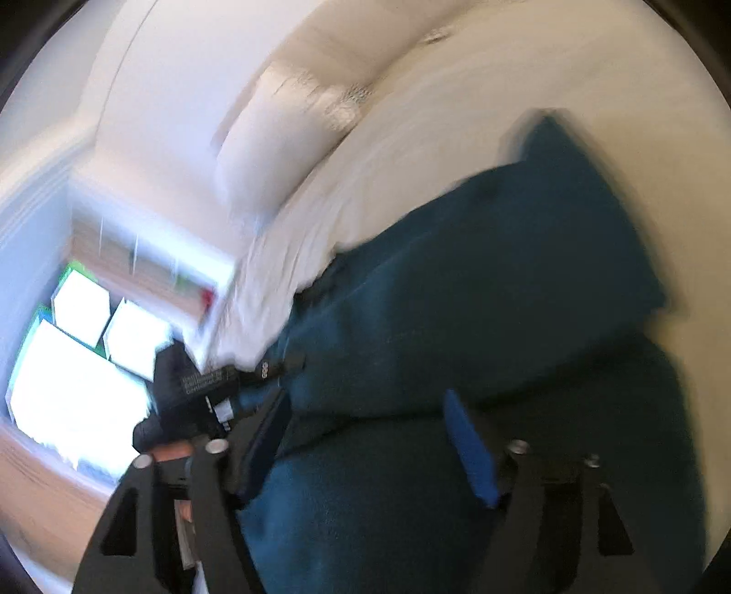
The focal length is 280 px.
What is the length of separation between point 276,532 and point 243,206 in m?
1.19

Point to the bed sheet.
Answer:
(594, 92)

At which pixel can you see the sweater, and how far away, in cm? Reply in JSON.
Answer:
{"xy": [503, 274], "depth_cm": 14.4}

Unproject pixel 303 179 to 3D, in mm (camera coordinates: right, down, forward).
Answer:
(-265, -561, 1026)

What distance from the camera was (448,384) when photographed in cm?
14.4

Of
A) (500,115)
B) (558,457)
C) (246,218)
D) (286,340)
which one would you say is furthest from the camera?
(246,218)

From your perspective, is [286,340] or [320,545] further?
[286,340]

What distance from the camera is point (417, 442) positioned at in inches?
5.83

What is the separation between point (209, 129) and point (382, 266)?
2.04 meters

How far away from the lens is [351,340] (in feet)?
0.75

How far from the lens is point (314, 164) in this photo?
3.199ft

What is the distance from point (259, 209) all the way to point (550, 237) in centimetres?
120.8

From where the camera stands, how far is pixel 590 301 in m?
0.10

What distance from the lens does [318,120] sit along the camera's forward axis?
827mm

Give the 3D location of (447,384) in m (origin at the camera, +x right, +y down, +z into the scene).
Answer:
(0.042, 0.036, 0.145)

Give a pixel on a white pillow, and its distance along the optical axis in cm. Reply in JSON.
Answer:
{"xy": [283, 151], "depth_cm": 89.9}

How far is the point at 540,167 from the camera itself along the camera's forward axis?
0.15 m

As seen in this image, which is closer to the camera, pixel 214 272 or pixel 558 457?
pixel 558 457

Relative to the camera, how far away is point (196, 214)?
182.6 cm

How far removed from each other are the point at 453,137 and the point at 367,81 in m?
1.36
